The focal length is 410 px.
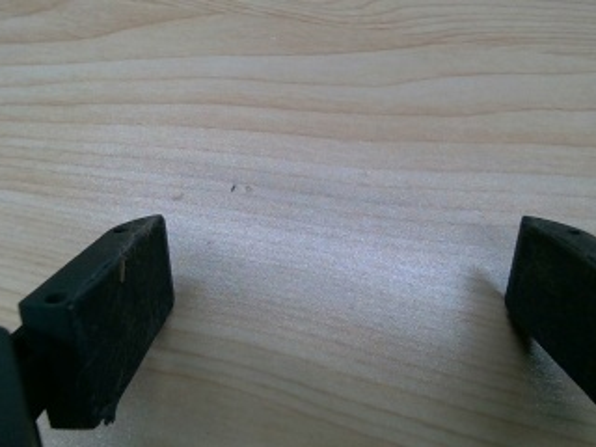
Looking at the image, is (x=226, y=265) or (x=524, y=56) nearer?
(x=226, y=265)

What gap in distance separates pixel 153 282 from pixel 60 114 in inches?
3.25

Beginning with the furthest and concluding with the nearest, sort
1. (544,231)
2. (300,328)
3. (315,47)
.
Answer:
(315,47)
(300,328)
(544,231)

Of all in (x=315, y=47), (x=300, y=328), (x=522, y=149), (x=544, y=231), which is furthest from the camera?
(x=315, y=47)

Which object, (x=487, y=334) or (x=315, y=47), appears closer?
(x=487, y=334)

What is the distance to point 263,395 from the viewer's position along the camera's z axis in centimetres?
9.0

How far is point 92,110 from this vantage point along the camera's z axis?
0.419ft

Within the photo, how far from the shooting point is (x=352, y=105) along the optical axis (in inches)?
5.01

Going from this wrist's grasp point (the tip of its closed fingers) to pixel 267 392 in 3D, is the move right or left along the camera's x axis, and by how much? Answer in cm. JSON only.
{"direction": "left", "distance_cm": 1.8}

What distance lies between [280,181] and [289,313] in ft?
0.124

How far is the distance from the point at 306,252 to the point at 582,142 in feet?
0.297

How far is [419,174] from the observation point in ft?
0.378

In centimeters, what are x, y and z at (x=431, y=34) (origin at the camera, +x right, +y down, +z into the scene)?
(4.7, -6.7, 14.1)

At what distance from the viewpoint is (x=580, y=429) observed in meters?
0.085

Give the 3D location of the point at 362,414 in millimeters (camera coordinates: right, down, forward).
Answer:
(14, 42, 88)

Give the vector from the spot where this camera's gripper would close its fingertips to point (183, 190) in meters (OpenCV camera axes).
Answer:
(-0.043, -0.016, 0.002)

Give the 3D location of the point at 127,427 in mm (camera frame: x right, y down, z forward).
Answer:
(-37, 44, 87)

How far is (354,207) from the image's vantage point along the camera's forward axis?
11.1cm

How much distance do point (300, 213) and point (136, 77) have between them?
0.244ft

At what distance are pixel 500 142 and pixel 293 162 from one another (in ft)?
0.204

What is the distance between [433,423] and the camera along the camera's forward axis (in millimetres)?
87

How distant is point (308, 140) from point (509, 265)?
6.5 cm

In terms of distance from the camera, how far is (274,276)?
0.335 ft

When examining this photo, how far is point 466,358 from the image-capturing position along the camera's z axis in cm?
9.2

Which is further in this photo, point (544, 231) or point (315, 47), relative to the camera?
point (315, 47)

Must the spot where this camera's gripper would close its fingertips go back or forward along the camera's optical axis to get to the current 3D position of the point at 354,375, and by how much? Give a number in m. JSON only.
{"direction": "back", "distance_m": 0.021}

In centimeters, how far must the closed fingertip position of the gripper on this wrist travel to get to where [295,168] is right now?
2.5
